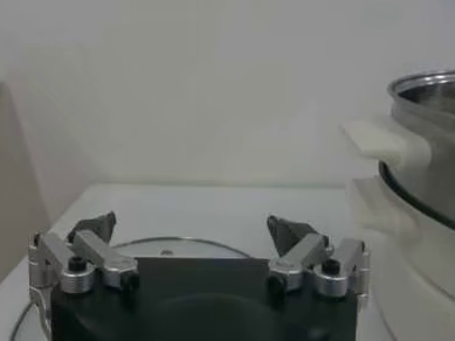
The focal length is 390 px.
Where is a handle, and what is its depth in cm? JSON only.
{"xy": [385, 143], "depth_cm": 27.8}
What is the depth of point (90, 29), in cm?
64.6
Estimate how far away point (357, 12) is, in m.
0.565
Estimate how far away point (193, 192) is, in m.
0.651
